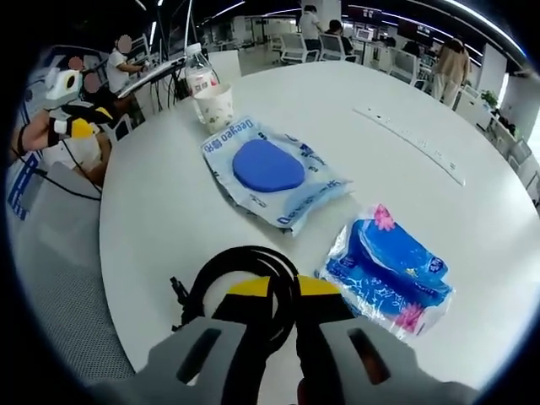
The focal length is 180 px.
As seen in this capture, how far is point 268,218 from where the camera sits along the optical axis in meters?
0.168

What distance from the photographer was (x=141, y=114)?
135.1 cm

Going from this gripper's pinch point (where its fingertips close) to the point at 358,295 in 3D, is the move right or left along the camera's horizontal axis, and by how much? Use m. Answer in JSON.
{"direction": "right", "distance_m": 0.060}

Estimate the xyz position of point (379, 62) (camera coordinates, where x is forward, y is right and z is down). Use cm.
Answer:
(322.9, 275.1, -369.1)

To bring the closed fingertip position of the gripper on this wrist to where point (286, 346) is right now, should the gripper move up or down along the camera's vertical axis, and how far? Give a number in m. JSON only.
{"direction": "down", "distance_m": 0.071}

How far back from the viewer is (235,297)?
79 mm

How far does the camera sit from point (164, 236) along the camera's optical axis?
0.182m

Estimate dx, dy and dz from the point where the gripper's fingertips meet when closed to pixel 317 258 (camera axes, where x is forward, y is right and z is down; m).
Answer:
(0.033, 0.026, 0.003)

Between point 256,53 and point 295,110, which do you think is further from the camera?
point 256,53

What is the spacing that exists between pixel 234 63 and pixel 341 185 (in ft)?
6.730

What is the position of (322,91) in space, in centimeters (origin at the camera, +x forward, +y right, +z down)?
(40.3, 11.7, -27.8)

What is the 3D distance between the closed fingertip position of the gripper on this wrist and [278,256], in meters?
0.034

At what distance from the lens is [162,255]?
168mm

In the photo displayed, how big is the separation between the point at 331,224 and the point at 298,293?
0.355 ft

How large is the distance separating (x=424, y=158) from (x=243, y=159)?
312mm

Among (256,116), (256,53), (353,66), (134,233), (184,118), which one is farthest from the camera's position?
(256,53)

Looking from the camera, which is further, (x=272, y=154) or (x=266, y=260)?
(x=272, y=154)

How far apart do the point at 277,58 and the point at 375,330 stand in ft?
15.575

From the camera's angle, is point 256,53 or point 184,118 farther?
point 256,53

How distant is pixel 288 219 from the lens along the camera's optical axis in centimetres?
16.2

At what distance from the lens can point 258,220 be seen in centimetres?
19.0

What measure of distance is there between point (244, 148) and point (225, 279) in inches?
6.99

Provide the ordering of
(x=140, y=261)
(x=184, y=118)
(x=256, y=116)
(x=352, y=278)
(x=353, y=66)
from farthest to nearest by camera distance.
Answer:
(x=353, y=66), (x=184, y=118), (x=256, y=116), (x=140, y=261), (x=352, y=278)

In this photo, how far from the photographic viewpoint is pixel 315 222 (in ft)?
0.605

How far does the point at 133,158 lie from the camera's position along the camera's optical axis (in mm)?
298

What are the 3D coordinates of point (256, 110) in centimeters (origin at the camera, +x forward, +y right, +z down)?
(34.4, -4.7, -18.2)

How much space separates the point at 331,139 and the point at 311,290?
0.786ft
